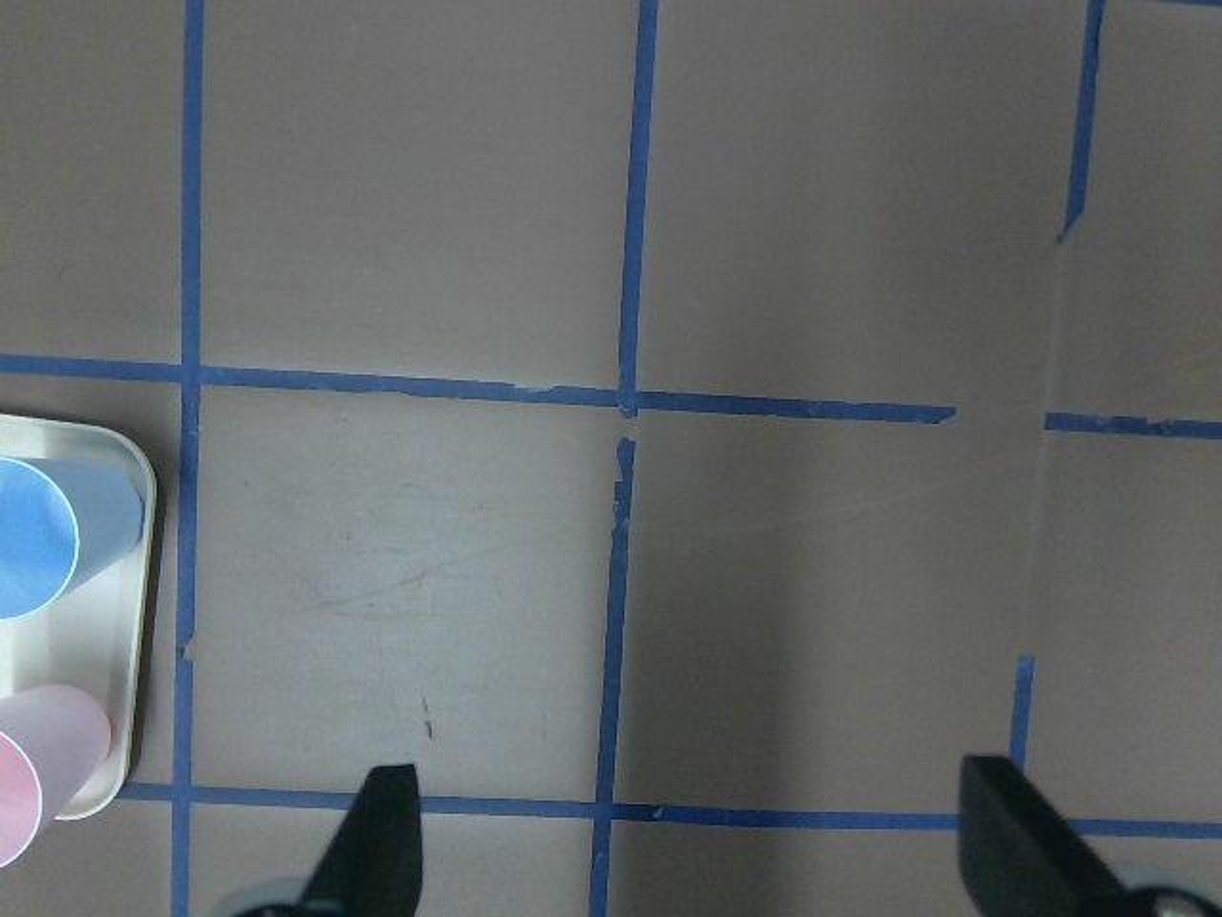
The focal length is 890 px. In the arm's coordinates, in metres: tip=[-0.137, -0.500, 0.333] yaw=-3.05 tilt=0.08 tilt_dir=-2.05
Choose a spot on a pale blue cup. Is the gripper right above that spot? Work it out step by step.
Pale blue cup: at (79, 530)
Going straight down, the gripper lands at: (617, 536)
Gap right in the image ≈ -0.251 m
Gap up in the image ≈ 0.021 m
Image right, in the arm's axes = (cos(yaw), sin(yaw)) = (cos(-3.05), sin(-3.05)) = (-0.996, -0.091)
Image up, in the arm's axes = (-sin(yaw), cos(yaw)) = (0.091, -0.996)
Move = gap right × image right + gap up × image up = -0.251 × (-0.996, -0.091) + 0.021 × (0.091, -0.996) = (0.252, 0.002) m
Goal = tip + move = (-0.137, -0.500) + (0.252, 0.002) = (0.115, -0.498) m
Distance to move = √(0.252² + 0.002²) = 0.252 m
Lined up (within 0.02 m)? 0.252 ≥ 0.02, so no
